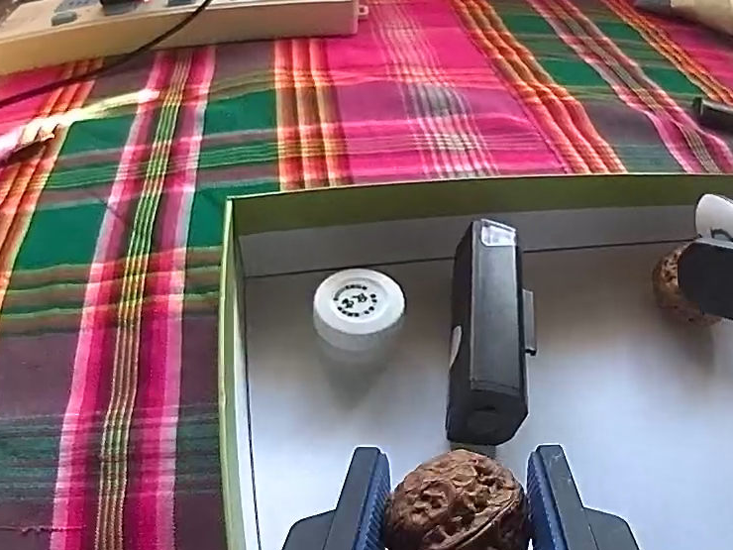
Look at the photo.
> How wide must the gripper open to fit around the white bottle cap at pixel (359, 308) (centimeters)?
To grasp the white bottle cap at pixel (359, 308), the gripper must open about 2.6 cm.
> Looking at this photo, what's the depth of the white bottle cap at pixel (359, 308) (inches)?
The camera is separated from the white bottle cap at pixel (359, 308) by 6.8 in.
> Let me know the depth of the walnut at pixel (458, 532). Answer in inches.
From the viewpoint of this photo, the walnut at pixel (458, 532) is 3.9 in away.
